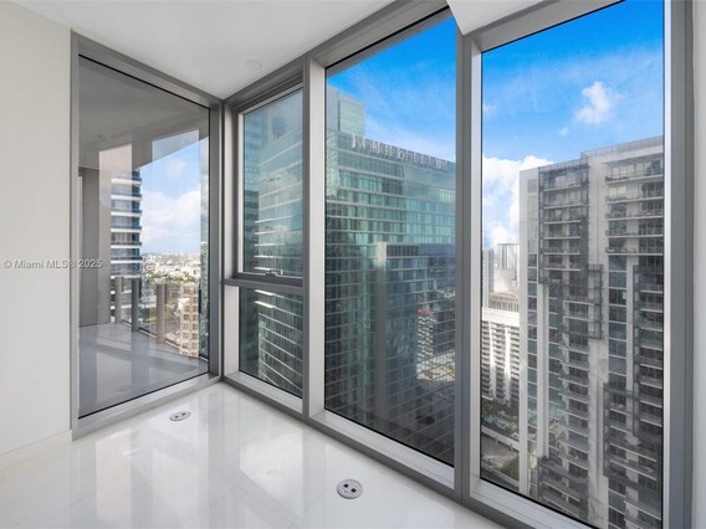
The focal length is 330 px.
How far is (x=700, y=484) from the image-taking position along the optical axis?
104cm

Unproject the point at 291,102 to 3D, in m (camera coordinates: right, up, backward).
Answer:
(-0.47, 1.21, -2.46)

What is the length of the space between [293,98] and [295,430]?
7.60 ft

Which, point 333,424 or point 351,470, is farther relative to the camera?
point 333,424

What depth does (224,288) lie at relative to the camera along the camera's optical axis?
278 centimetres

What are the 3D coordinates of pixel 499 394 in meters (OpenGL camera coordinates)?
(0.66, -0.59, -1.54)

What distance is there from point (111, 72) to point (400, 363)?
2.66 m

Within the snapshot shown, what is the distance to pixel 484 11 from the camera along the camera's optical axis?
135 centimetres

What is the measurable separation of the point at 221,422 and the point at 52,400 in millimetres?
942

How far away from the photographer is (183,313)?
264 cm

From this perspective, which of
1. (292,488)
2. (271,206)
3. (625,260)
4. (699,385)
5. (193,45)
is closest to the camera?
(699,385)

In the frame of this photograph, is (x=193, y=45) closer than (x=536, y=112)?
No

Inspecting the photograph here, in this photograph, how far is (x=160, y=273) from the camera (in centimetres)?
248

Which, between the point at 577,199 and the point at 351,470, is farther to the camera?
the point at 351,470

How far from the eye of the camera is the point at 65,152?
1.84 metres

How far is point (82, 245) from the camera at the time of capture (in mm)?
2007

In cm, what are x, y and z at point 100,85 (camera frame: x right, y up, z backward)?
(-166, 118, -210)

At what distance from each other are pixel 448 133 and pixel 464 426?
141 cm

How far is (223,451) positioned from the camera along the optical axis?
5.96 ft

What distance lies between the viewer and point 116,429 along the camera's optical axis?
79.4 inches

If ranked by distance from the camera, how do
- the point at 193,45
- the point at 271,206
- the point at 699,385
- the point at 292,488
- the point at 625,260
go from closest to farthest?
1. the point at 699,385
2. the point at 625,260
3. the point at 292,488
4. the point at 193,45
5. the point at 271,206

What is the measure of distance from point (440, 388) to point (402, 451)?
1.41 feet

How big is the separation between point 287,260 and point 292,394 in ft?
3.29
